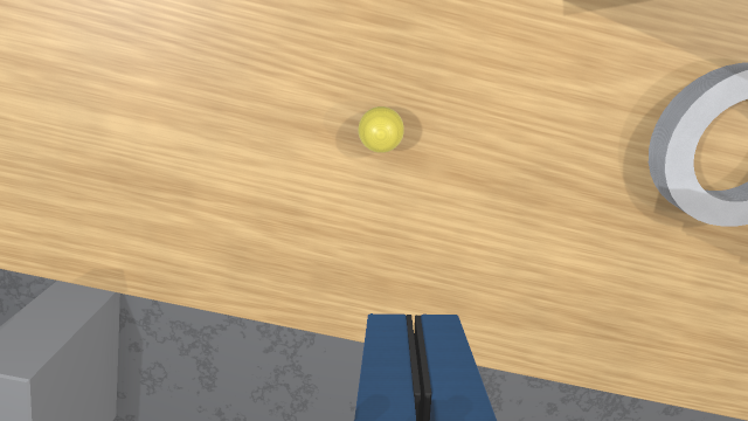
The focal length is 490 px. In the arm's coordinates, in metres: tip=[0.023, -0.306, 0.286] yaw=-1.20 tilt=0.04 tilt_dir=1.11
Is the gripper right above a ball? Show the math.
Ball: at (381, 129)
Going straight down, the gripper lands at: (395, 132)
Error right in the picture: about -0.010 m
Error up in the picture: about 0.003 m
Picture right, in the arm's axes = (cos(yaw), sin(yaw)) = (cos(-1.20), sin(-1.20)) = (0.362, -0.932)
Picture up, in the arm's axes = (-sin(yaw), cos(yaw)) = (0.932, 0.362)
Move = error right * picture right + error up * picture up = -0.010 * (0.362, -0.932) + 0.003 * (0.932, 0.362) = (-0.001, 0.010) m
New position = tip + move = (0.023, -0.306) + (-0.001, 0.010) = (0.022, -0.296) m
Distance to move = sqrt((-0.001)^2 + 0.010^2) = 0.010 m
Lined up (within 0.02 m)? 0.010 < 0.02, so yes
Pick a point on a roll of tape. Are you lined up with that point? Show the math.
Roll of tape: at (683, 140)
Going straight down, the gripper lands at: (395, 132)
Error right in the picture: about 0.200 m
Error up in the picture: about -0.004 m
Picture right, in the arm's axes = (cos(yaw), sin(yaw)) = (cos(-1.20), sin(-1.20)) = (0.362, -0.932)
Picture up, in the arm's axes = (-sin(yaw), cos(yaw)) = (0.932, 0.362)
Move = error right * picture right + error up * picture up = 0.200 * (0.362, -0.932) + (-0.004) * (0.932, 0.362) = (0.069, -0.188) m
New position = tip + move = (0.023, -0.306) + (0.069, -0.188) = (0.092, -0.494) m
Distance to move = sqrt(0.069^2 + (-0.188)^2) = 0.200 m
Lined up (within 0.02 m)? 0.200 >= 0.02, so no
